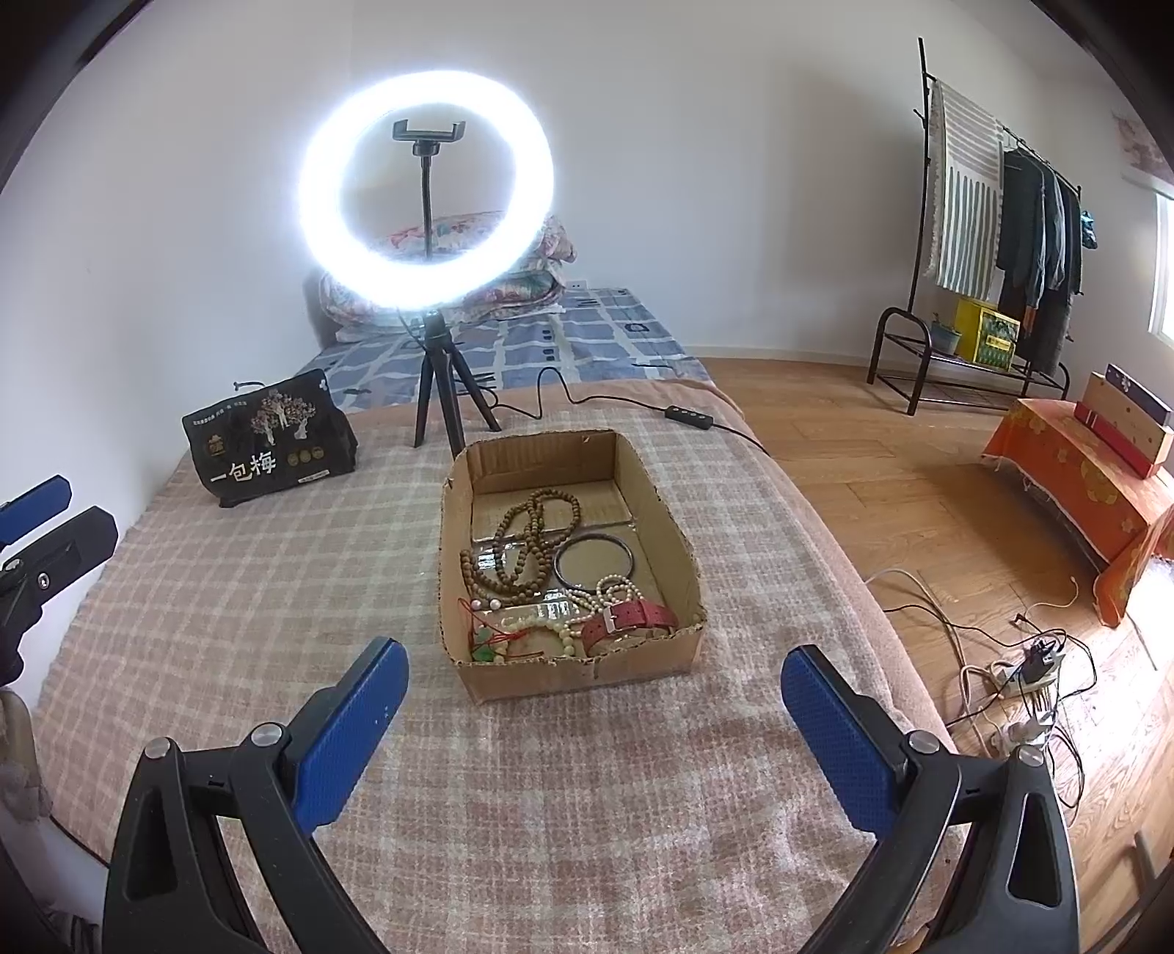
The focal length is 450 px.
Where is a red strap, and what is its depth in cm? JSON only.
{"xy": [637, 614], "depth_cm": 27.4}
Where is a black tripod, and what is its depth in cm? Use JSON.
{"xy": [442, 359], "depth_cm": 47.8}
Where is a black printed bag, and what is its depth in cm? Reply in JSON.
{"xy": [283, 435], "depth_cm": 47.7}
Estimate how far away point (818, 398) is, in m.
1.512
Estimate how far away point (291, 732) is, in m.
0.065
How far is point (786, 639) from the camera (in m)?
0.322
